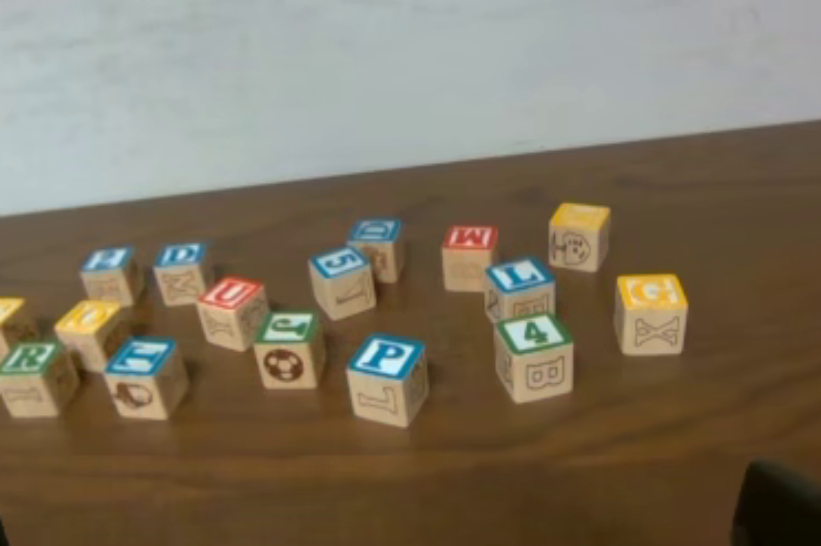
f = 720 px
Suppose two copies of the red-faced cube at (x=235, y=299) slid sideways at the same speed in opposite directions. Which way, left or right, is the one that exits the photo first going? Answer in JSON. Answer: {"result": "left"}
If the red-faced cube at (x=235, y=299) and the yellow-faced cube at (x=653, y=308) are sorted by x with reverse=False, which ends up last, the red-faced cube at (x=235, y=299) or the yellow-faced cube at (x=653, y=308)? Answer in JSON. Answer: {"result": "the yellow-faced cube"}
